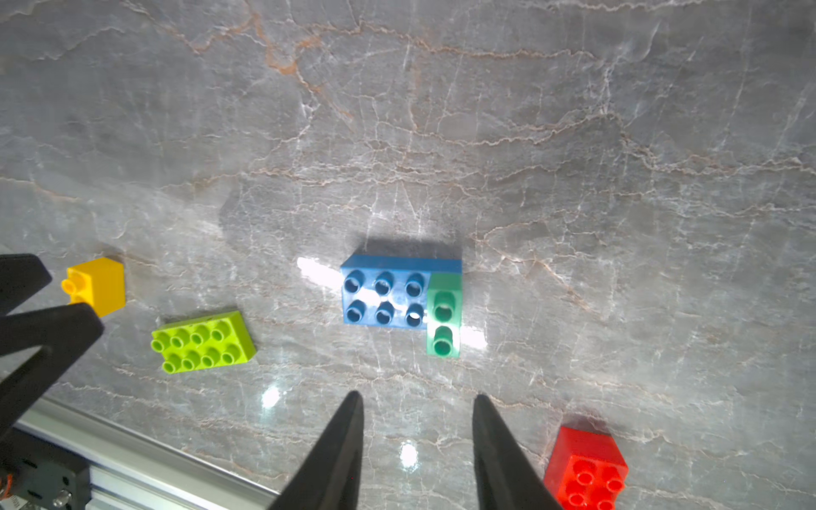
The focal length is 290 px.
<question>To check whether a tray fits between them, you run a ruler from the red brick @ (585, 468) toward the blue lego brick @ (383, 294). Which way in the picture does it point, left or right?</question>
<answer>left</answer>
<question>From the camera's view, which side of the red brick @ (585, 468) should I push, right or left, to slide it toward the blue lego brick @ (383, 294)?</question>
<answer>right</answer>
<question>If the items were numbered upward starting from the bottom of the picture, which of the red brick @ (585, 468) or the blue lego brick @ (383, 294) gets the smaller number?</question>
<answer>the red brick</answer>
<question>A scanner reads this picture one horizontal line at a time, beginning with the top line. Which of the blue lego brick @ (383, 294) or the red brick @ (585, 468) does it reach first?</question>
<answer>the blue lego brick</answer>
